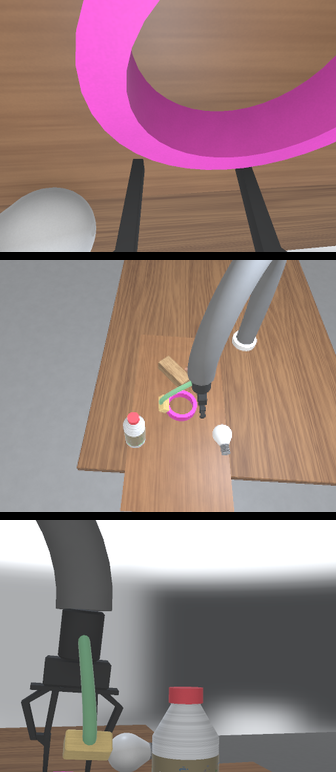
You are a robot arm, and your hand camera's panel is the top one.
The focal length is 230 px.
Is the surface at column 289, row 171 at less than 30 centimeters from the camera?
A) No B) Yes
B)
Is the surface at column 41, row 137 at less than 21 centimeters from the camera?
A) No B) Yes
B)
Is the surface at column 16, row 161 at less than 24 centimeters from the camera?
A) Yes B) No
A)
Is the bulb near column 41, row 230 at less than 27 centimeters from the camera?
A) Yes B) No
A)
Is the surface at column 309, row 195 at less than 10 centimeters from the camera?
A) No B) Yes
A)
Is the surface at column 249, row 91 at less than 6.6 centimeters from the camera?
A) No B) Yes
A)
